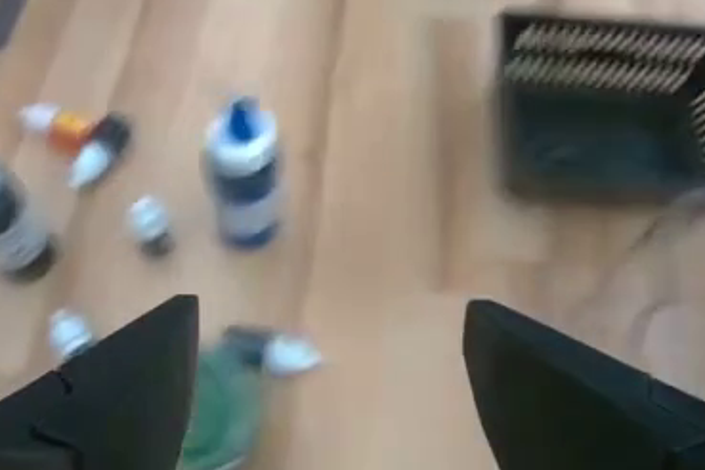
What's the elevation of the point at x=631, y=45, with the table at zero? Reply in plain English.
Its height is 1.5 inches.

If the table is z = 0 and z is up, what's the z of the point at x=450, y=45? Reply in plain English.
It's 0.0 inches up.

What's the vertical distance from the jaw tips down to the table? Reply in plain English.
I'd estimate 8.6 inches.

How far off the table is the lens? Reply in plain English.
It's 12.8 inches up.

